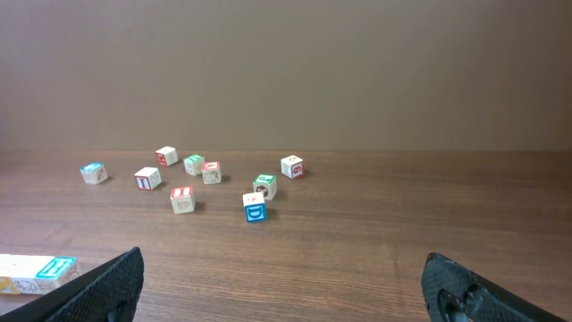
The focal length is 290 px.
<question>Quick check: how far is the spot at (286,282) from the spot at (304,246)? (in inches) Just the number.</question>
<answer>2.4</answer>
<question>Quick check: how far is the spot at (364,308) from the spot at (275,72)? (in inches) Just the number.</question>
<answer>17.4</answer>
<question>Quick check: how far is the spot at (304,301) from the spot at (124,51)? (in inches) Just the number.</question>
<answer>23.4</answer>
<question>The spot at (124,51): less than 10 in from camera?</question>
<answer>No.</answer>
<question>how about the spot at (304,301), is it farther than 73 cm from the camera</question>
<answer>No.</answer>
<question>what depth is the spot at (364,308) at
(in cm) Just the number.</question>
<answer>28.5</answer>
